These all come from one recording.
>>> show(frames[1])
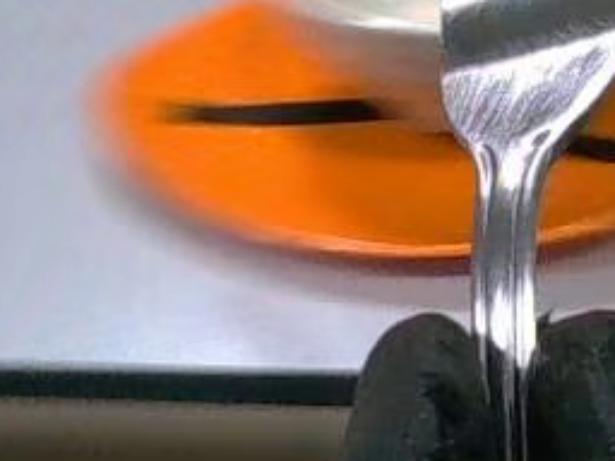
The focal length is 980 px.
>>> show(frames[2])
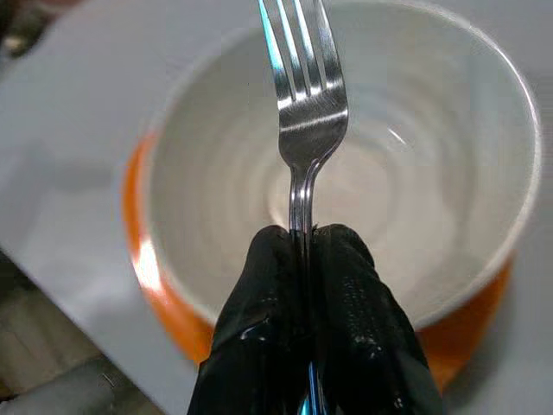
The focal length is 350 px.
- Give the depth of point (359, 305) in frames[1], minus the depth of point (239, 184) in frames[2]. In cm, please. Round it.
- 11cm.
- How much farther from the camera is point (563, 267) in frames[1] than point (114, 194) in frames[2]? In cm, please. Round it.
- 4cm.
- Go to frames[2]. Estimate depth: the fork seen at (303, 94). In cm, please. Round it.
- Approx. 12cm.
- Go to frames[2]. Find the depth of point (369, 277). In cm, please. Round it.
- Approx. 7cm.
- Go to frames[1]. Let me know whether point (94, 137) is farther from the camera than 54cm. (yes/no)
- No.
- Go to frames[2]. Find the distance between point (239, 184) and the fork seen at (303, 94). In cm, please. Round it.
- Approx. 8cm.
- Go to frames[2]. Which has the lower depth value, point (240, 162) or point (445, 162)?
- Point (445, 162).
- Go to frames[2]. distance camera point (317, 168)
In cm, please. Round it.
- Approx. 11cm.
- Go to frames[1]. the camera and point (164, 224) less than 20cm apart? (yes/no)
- No.
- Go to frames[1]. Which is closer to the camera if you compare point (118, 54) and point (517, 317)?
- Point (517, 317).
